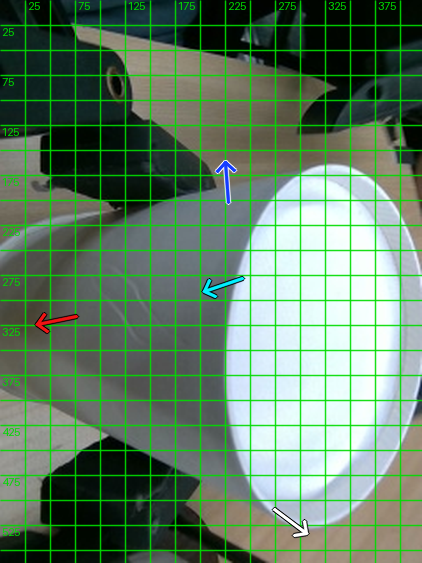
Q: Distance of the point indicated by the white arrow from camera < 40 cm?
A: yes
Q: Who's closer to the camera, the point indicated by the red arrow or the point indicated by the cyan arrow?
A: the point indicated by the cyan arrow
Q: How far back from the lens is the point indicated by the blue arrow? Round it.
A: roughly 26 cm
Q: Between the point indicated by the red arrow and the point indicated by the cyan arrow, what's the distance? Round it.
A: roughly 5 cm
